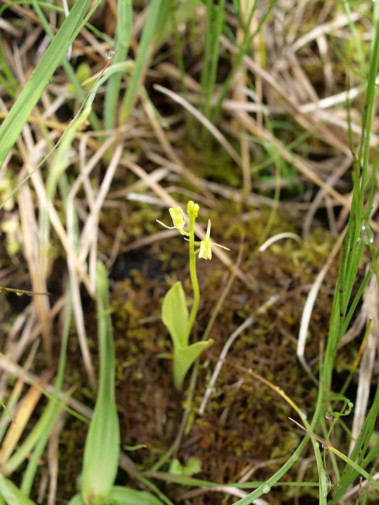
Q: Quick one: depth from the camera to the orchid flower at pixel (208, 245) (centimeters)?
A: approx. 23.3 cm
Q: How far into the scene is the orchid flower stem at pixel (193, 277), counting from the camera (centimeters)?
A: approx. 25.3 cm
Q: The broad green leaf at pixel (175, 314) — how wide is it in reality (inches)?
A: approx. 0.4 in
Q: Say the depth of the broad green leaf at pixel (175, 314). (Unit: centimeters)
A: approx. 27.8 cm
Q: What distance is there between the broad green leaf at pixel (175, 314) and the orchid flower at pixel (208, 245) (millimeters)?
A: approx. 54 mm
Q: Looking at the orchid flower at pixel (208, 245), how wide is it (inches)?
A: approx. 0.4 in
